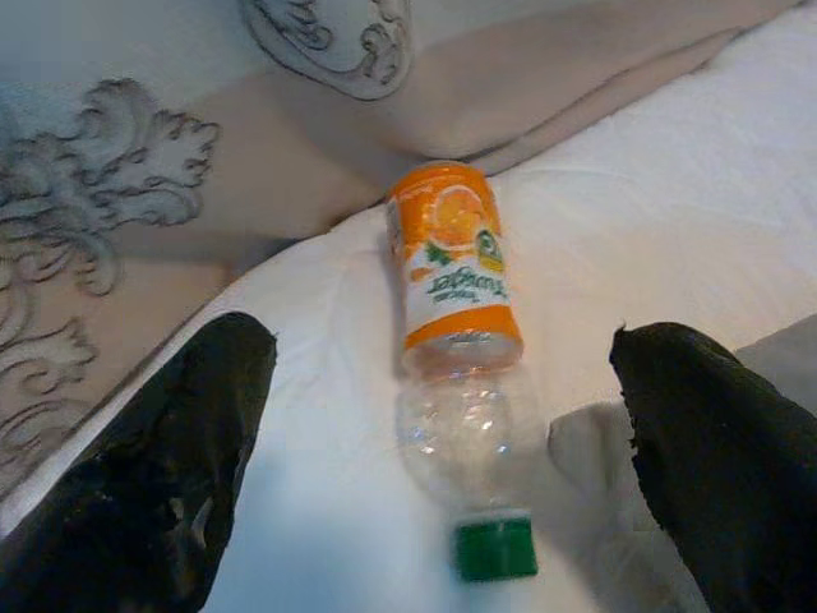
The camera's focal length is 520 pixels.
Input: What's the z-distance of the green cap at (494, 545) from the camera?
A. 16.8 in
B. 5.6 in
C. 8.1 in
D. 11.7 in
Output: C
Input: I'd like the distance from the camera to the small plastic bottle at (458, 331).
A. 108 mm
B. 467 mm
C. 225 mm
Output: C
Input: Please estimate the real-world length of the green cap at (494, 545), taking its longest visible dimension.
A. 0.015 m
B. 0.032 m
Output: B
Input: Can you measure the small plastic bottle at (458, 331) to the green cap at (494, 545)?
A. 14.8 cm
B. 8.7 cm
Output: B
